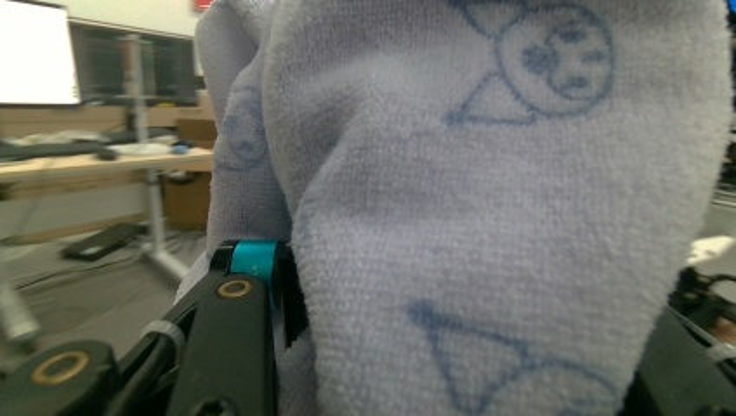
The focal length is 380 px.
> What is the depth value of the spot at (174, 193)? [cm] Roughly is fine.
225 cm
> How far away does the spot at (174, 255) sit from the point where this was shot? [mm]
2015 mm
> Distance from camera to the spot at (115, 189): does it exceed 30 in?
yes
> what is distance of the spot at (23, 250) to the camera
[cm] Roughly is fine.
194 cm
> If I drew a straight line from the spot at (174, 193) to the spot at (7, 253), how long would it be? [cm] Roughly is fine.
81 cm
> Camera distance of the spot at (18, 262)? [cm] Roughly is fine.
182 cm
